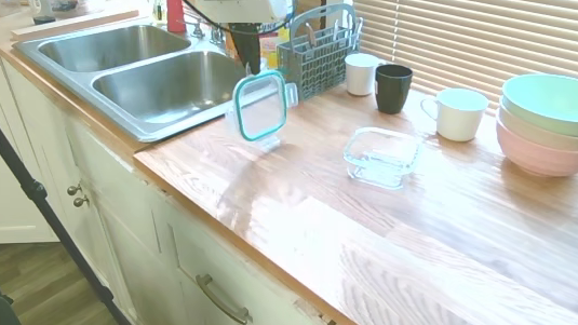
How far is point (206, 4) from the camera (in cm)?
75.9
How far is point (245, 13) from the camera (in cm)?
70.2
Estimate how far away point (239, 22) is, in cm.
73.4
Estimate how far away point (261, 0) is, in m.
0.664
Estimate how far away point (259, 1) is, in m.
0.668
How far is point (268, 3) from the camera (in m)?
0.654
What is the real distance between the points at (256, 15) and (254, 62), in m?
0.101
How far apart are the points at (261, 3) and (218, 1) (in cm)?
10.7
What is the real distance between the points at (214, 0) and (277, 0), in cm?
14.1
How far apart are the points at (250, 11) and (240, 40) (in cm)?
7.6
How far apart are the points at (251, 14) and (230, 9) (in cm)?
5.0
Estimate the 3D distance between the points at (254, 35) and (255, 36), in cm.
0.4
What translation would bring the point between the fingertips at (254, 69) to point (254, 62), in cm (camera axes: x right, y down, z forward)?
0.2, -1.1, -2.0
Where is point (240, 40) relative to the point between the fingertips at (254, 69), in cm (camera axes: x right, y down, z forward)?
-2.2, -4.8, -2.9
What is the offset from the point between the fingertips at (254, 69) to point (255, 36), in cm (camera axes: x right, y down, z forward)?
0.7, -5.4, -3.9
